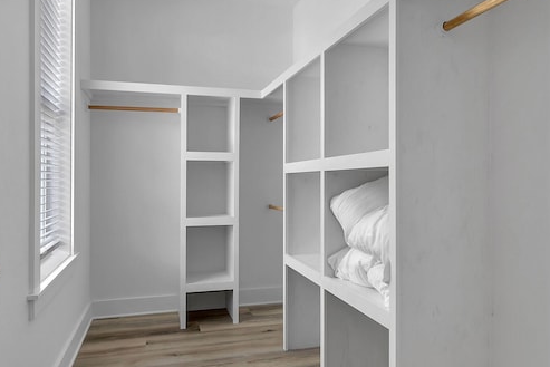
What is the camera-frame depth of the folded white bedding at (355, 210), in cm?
163.0
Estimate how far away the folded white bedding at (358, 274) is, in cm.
155.8
